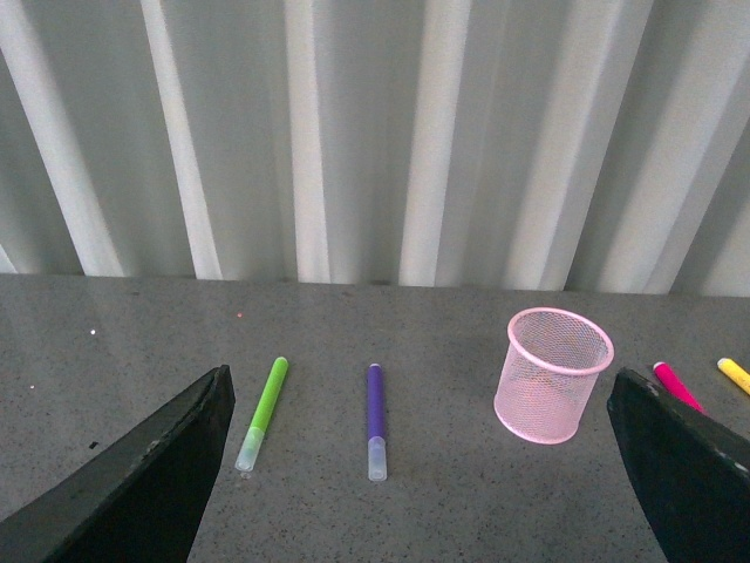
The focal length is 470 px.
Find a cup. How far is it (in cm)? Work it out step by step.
Pixel: (558, 351)
Opposite edges: (514, 433), (575, 313)
Size in pixels = √((575 − 514)² + (433 − 313)²) = 135 px
Physical size ≈ 12.9 cm
Depth = focal length × physical size ÷ size in pixels = 470 × 12.9 ÷ 135 = 44.9 cm
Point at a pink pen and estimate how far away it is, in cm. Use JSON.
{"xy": [662, 370], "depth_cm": 52.0}
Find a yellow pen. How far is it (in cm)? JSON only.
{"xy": [728, 366], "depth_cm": 53.0}
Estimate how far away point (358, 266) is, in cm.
66.7
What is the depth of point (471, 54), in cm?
49.6
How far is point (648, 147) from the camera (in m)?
0.587
